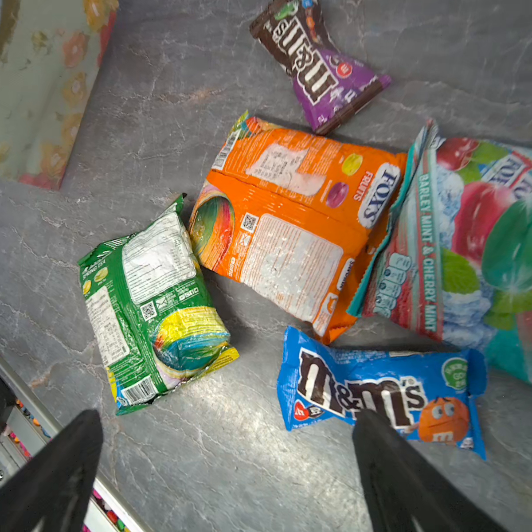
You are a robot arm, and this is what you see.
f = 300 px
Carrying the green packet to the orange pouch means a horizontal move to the right in the frame.
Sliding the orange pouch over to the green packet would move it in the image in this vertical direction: down.
